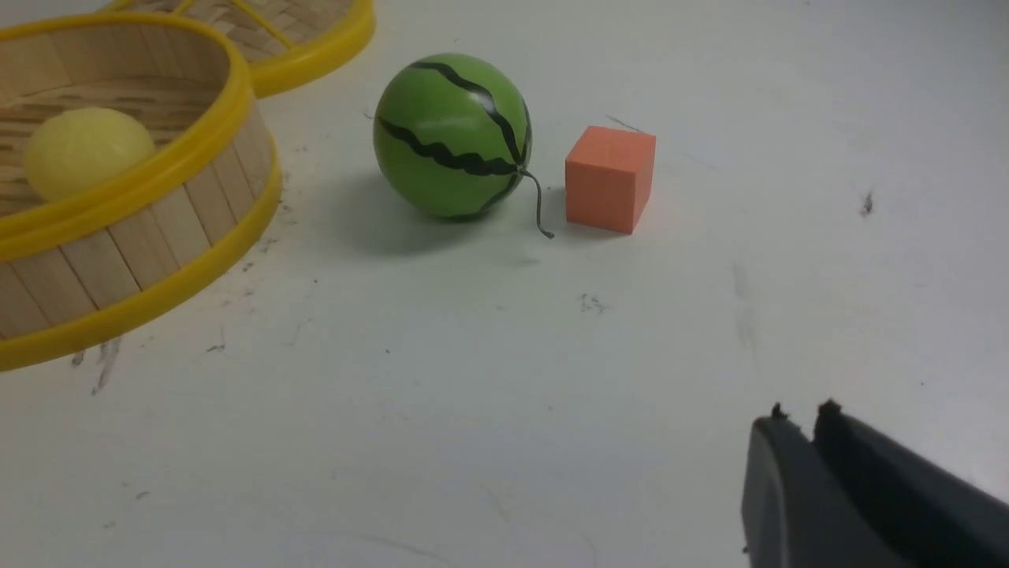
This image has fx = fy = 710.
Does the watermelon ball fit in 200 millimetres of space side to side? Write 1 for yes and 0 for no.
1
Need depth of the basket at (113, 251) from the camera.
about 296 millimetres
